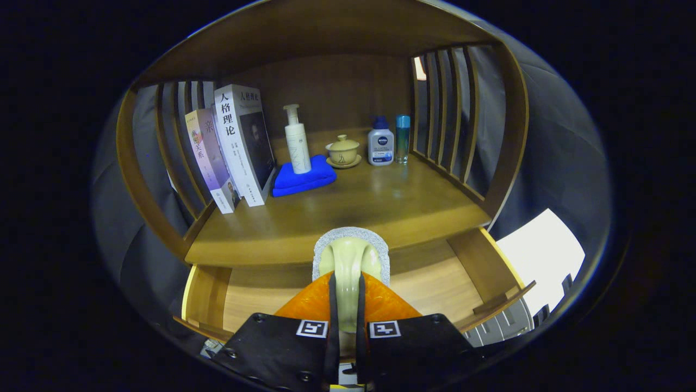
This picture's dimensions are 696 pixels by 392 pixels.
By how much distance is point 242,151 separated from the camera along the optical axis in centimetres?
24.4

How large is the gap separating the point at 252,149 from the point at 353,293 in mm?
311

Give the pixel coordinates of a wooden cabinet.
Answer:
(348, 86)

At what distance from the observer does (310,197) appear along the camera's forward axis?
0.327 metres

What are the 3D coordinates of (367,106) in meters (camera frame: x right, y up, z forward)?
(0.039, 0.293, 0.407)

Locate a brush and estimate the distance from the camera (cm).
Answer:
(350,258), 14.4 cm

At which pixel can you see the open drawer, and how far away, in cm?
[434, 282], 25.7 cm

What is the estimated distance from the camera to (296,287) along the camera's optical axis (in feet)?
0.911

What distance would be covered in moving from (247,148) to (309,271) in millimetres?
281

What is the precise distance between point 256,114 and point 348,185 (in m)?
0.276

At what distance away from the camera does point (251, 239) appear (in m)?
0.239

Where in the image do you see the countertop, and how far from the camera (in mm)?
(348, 212), 282 mm

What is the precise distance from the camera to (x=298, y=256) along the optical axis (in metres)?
0.212

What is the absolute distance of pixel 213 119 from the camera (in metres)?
0.214

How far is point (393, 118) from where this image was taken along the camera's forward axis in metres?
0.437

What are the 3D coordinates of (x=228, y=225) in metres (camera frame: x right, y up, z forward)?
(-0.226, -0.047, 0.265)

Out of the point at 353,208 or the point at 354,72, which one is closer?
the point at 353,208

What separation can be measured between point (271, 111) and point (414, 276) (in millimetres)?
530

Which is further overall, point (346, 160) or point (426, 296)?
point (346, 160)

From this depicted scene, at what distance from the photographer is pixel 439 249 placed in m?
0.319
